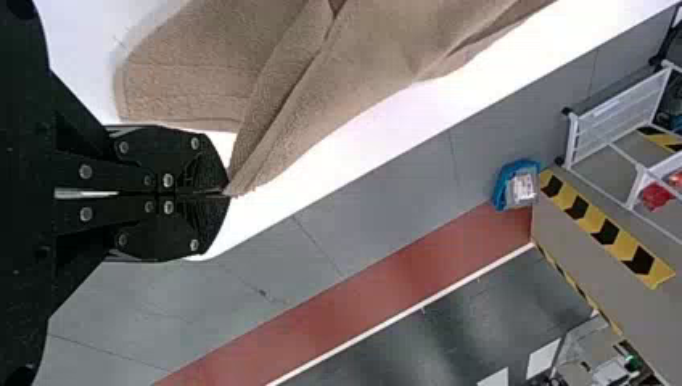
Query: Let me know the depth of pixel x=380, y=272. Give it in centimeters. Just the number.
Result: 224.2
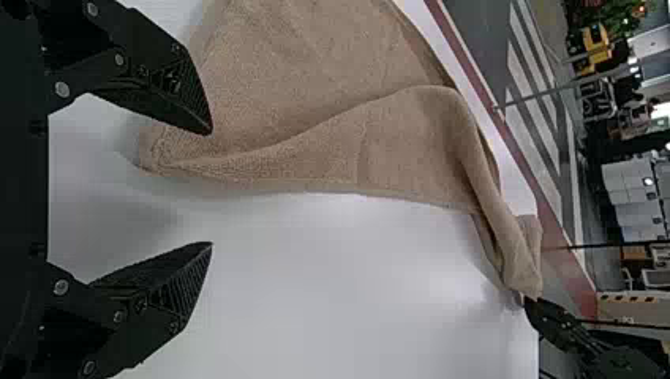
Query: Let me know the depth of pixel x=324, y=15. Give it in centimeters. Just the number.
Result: 34.3
